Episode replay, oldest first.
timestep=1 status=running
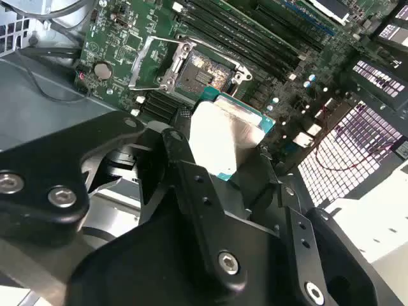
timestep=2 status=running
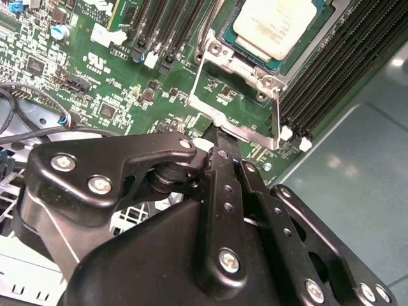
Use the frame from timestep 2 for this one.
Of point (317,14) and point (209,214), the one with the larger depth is point (317,14).
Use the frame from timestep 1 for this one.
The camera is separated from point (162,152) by 10.5 cm.
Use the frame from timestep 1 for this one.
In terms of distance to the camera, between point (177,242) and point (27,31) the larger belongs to point (27,31).
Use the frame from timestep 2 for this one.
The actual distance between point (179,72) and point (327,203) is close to 14.4 cm.
